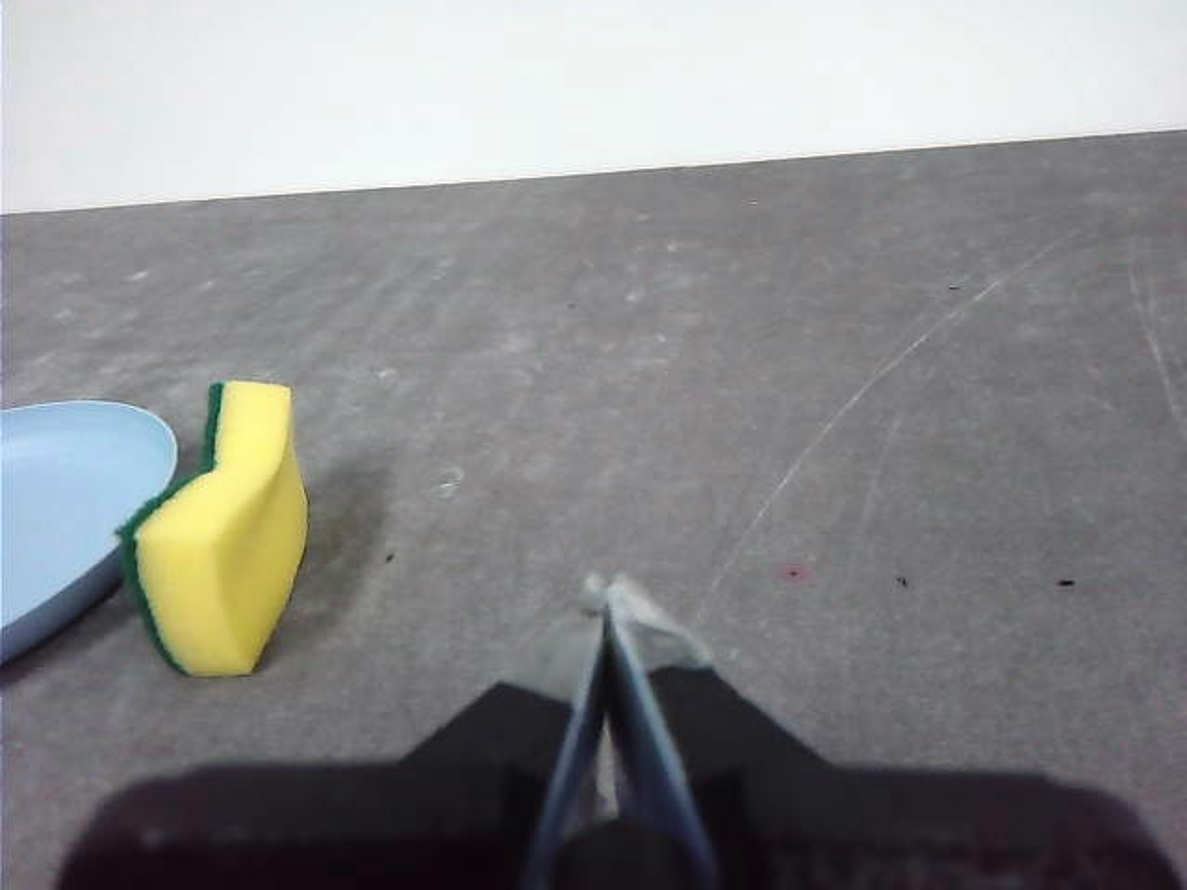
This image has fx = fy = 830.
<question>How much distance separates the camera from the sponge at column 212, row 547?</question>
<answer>10.2 inches</answer>
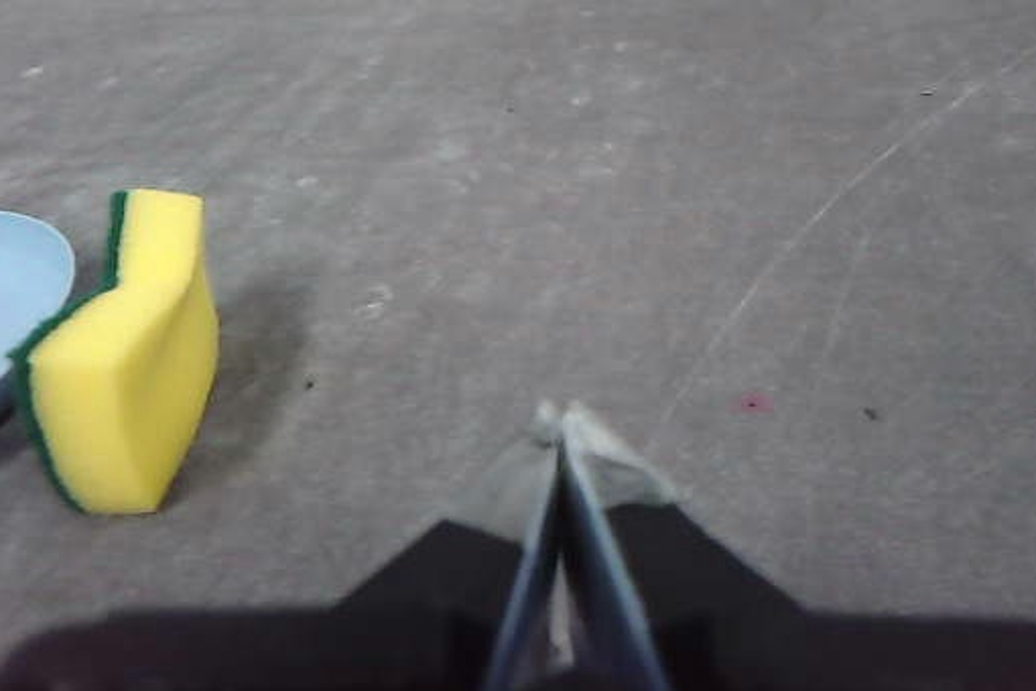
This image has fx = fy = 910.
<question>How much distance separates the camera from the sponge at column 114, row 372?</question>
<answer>10.2 inches</answer>
